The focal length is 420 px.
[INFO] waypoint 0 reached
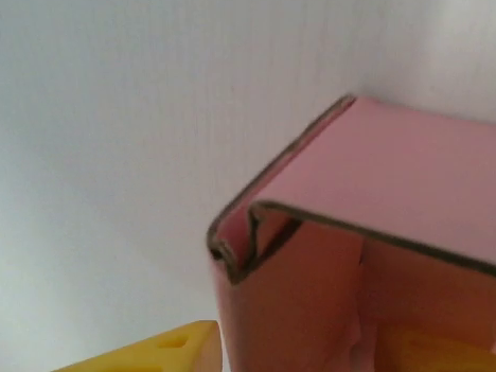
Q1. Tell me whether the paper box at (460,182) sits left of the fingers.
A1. No.

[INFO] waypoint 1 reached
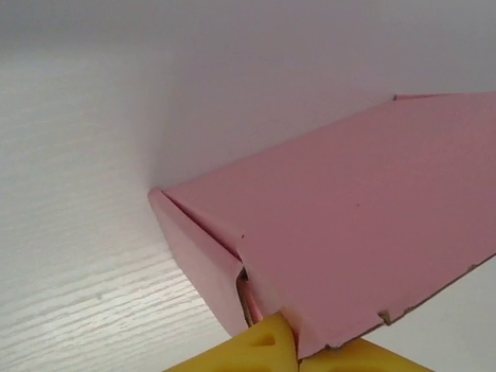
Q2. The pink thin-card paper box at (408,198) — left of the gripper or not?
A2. No.

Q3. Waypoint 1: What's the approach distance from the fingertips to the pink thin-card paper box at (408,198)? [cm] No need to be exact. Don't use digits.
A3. Three centimetres.

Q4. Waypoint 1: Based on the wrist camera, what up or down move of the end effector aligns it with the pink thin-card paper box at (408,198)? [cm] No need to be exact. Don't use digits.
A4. Up: two centimetres.

